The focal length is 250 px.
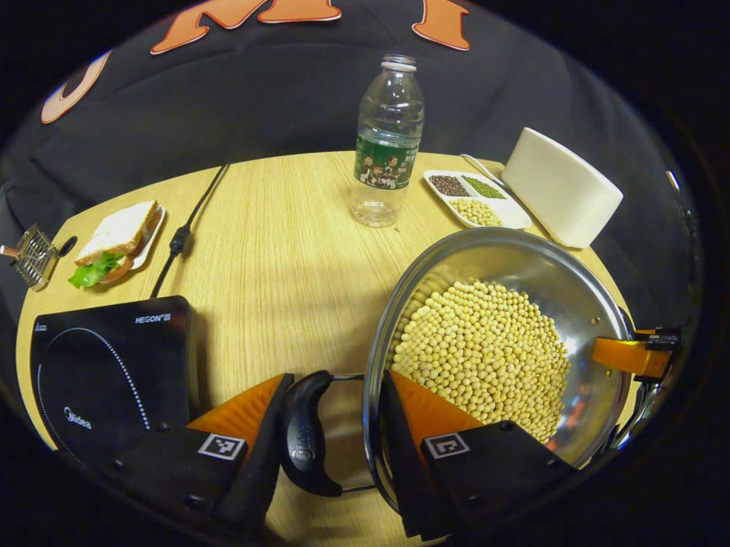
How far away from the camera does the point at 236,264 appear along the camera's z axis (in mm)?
229

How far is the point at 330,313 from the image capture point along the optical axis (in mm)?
222

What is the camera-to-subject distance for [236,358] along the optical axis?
0.18 metres

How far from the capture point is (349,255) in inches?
10.28

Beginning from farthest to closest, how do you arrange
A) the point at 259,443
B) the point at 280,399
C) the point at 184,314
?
1. the point at 184,314
2. the point at 280,399
3. the point at 259,443

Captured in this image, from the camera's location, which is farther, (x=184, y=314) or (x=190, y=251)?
(x=190, y=251)

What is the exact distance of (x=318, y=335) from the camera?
0.676 ft

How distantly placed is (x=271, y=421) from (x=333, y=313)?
0.15 m

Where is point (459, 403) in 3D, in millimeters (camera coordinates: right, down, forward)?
(75, 109, 147)

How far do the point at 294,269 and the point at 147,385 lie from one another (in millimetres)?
188

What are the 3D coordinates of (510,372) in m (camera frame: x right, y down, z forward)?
(0.128, 0.093, 0.162)

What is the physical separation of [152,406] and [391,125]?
31.9 centimetres

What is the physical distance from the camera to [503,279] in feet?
0.70

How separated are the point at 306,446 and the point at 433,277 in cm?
14.9

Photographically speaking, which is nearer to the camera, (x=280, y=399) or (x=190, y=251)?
(x=280, y=399)

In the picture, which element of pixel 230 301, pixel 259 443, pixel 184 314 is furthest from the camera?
pixel 230 301

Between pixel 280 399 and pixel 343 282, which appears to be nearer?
pixel 280 399

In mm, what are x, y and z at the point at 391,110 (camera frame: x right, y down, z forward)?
(30, -159, 163)

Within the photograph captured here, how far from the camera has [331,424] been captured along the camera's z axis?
0.503ft

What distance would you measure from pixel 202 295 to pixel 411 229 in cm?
25.9

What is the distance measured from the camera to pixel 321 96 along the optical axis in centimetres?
35.0

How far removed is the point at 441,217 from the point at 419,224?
0.145 ft

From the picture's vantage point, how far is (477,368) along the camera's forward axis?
0.545 ft
